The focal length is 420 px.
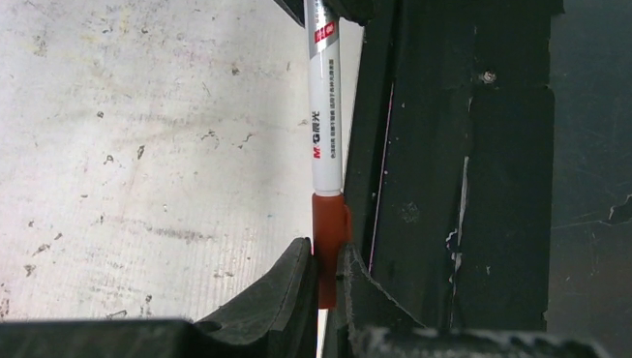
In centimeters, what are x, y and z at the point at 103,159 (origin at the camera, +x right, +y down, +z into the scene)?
(-16.0, -1.4, 32.5)

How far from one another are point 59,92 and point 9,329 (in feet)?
1.18

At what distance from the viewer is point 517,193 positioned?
1.031 ft

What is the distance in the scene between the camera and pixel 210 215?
1.029ft

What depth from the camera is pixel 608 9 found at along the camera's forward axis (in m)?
0.35

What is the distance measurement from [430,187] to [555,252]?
106 millimetres

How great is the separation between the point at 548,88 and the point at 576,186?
3.30 inches

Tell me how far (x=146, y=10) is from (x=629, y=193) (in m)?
0.42

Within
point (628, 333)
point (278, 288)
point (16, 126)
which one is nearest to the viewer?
point (278, 288)

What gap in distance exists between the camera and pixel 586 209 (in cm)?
31.1

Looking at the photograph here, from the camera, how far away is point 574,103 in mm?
333

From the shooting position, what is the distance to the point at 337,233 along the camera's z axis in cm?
14.0

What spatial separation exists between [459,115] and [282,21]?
0.538ft

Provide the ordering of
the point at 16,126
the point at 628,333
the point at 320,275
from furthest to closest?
the point at 16,126, the point at 628,333, the point at 320,275

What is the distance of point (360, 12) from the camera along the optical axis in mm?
123

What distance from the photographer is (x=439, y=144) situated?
1.071ft

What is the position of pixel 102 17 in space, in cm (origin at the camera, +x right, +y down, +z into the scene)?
(-17.2, -13.0, 35.5)

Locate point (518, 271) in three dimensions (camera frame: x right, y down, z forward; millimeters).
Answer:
(151, 69, 299)

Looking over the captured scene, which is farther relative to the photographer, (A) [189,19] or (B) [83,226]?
(A) [189,19]

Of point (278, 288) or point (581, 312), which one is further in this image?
point (581, 312)

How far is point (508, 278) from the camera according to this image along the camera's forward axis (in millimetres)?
298

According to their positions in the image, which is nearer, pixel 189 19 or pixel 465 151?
pixel 465 151

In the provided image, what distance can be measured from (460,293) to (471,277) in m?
0.01
